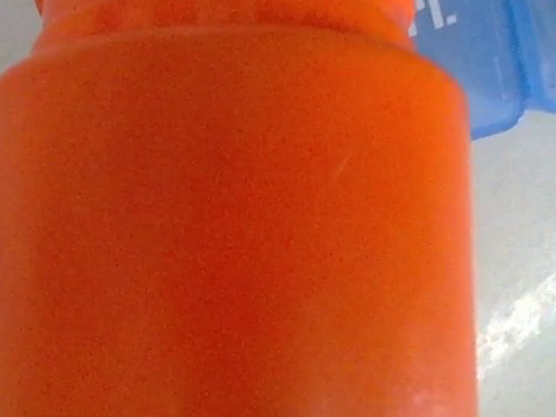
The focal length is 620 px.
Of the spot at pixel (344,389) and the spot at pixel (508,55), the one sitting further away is the spot at pixel (508,55).
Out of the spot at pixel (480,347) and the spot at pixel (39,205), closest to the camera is the spot at pixel (39,205).
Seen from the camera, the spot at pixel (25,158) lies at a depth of 5.9 centimetres.
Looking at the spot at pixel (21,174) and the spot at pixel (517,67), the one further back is the spot at pixel (517,67).
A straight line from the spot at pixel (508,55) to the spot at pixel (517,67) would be 0.2 centimetres long.
